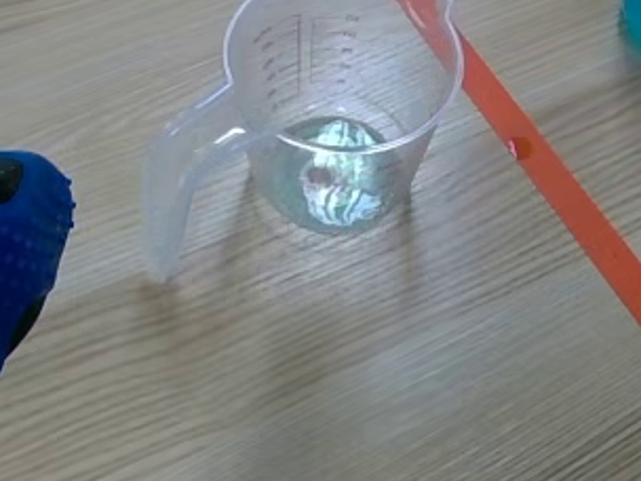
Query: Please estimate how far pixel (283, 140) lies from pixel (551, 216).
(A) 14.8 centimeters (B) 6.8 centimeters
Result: A
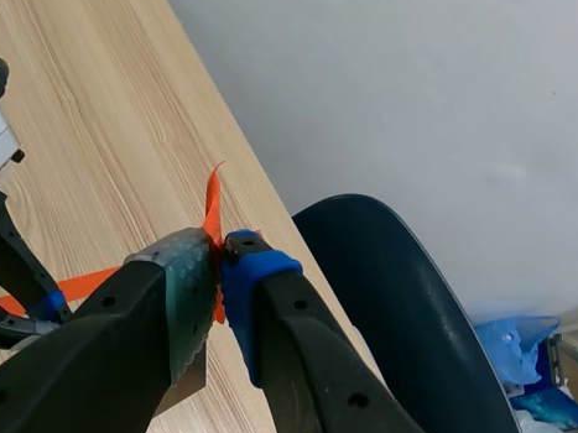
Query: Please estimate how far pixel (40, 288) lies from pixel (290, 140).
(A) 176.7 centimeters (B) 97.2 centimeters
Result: B
